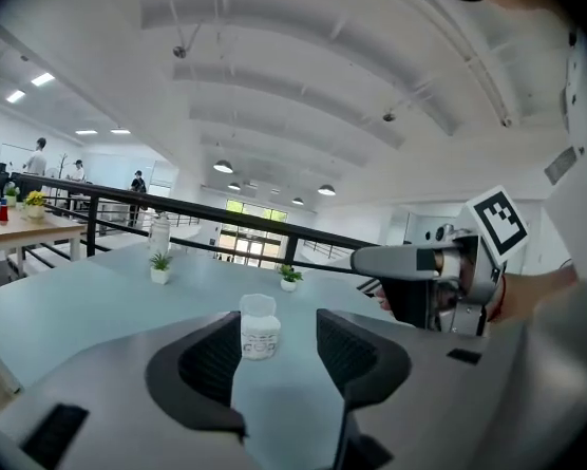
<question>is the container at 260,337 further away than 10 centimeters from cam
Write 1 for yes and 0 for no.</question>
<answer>1</answer>
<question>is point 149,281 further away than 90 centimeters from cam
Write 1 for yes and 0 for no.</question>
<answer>0</answer>
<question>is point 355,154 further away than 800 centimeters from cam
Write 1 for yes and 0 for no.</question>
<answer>0</answer>
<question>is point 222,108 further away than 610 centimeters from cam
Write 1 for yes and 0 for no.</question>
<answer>0</answer>
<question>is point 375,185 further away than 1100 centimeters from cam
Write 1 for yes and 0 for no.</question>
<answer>0</answer>
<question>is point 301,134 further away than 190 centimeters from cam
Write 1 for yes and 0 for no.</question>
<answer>1</answer>
